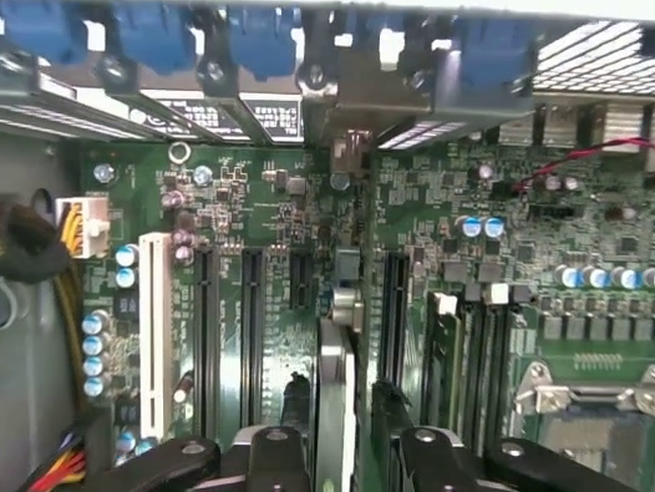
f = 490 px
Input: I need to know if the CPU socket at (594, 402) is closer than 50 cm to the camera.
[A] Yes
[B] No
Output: A
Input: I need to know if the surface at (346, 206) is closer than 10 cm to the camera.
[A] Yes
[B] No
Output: B
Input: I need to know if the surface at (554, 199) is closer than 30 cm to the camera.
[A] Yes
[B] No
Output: A
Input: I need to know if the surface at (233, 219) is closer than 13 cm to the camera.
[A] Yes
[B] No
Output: B
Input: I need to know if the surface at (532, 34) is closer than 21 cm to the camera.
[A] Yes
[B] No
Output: A
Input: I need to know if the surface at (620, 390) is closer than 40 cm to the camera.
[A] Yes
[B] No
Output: A
